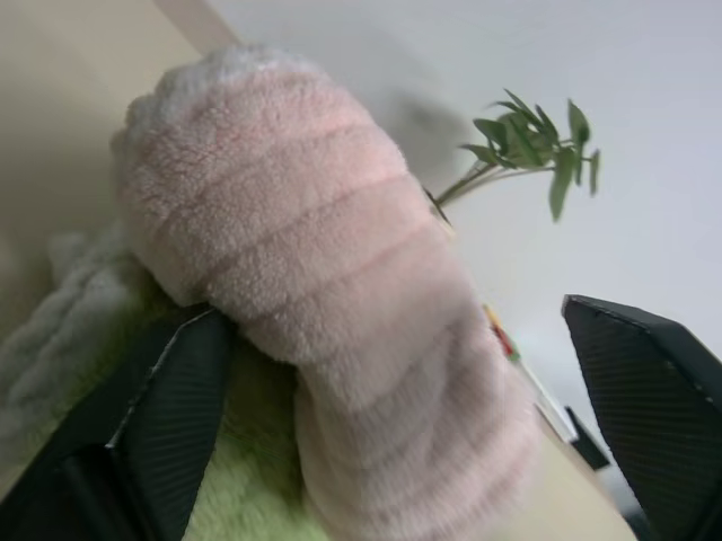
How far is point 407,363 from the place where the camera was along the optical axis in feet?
0.310

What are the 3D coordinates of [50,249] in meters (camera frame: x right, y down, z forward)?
(-0.084, -0.006, 0.119)

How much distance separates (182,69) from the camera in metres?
0.093

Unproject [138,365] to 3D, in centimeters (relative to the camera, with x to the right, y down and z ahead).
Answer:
(-3.3, 1.4, 6.6)

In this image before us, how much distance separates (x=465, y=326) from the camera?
0.102m

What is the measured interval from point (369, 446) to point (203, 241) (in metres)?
0.053

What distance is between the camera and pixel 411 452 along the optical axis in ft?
0.306

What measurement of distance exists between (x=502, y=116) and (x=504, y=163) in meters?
0.056

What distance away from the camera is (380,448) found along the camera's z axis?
0.091 m

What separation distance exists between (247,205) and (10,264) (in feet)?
0.243

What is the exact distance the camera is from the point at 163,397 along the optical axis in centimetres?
6.5

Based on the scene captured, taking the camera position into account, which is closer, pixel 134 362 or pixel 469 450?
pixel 134 362

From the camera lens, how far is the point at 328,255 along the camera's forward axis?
3.38 inches

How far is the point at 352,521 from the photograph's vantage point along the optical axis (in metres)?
0.097

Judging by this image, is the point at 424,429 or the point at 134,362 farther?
the point at 424,429

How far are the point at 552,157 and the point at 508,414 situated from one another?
19.43 inches

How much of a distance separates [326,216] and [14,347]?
0.070 metres

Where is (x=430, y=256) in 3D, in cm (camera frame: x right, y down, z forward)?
(1.5, -0.4, 10.0)

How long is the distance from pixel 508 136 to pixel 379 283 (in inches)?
19.50

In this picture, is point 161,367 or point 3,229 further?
point 3,229

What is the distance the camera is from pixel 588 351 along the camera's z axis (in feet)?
0.300
